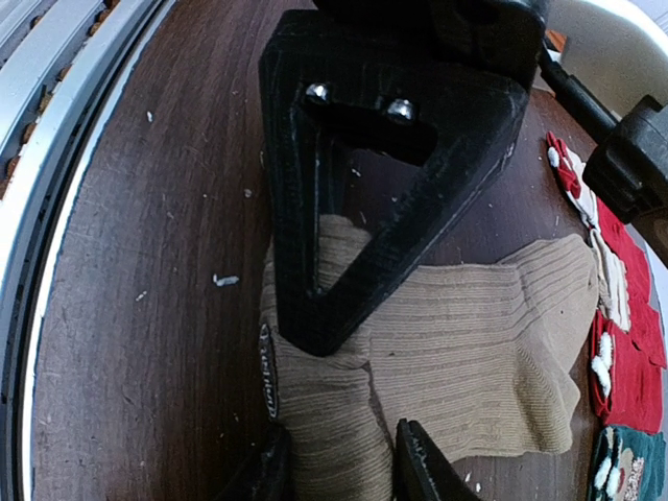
Input: If I'm looking through this camera, how far away is pixel 335,24?
Output: The depth is 0.074 meters.
Input: From this vantage point, how far off is pixel 428,67?
Output: Looks like 0.066 meters.
Input: distance camera pixel 48,227
Output: 0.082 meters.
Input: How far into the scene is pixel 218,154, counting from the camera?
Output: Its depth is about 0.117 meters.
Input: How far is pixel 197,22 from me, looking through this camera?
Output: That's 0.132 meters.
